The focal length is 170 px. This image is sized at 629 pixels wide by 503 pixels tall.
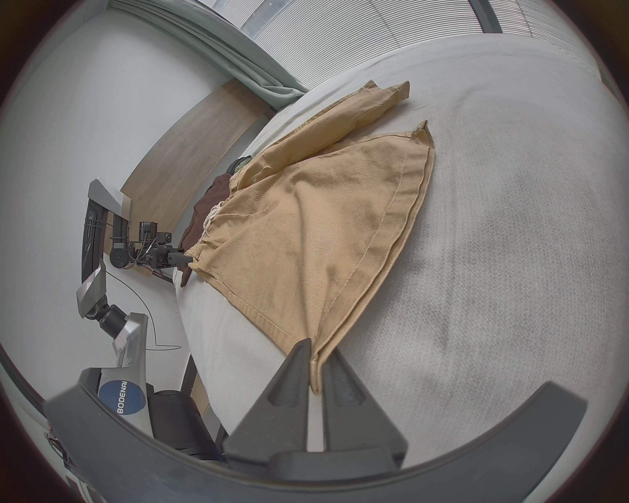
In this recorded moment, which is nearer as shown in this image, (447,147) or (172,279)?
(447,147)

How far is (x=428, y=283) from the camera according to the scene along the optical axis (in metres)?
0.089

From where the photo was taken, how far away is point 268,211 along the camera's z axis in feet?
0.765

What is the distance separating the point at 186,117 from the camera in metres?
0.731

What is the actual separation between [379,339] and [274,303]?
0.102 m

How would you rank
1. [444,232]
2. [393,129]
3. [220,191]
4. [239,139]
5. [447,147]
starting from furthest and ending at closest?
[239,139] → [220,191] → [393,129] → [447,147] → [444,232]

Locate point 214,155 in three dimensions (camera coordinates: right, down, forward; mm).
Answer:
(-631, -617, 897)

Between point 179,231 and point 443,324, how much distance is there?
113.0cm

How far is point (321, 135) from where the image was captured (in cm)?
21.8

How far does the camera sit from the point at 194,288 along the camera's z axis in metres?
0.376

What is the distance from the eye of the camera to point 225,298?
0.773ft

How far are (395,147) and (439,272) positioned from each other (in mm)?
128

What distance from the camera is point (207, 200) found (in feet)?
1.739

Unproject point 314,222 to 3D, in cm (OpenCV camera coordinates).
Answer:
(0.1, -2.8, 16.1)

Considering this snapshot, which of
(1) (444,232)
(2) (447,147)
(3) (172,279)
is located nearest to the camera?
(1) (444,232)

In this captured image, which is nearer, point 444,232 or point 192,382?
point 444,232

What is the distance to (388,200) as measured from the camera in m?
0.129

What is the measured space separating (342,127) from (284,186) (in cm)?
11.8

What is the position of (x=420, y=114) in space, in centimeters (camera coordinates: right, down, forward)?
(13.2, -17.2, 15.2)

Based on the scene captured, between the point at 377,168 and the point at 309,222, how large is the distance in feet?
0.281

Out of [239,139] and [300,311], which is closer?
[300,311]

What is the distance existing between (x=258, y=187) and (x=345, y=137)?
0.534 ft

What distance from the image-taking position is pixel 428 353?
72 millimetres
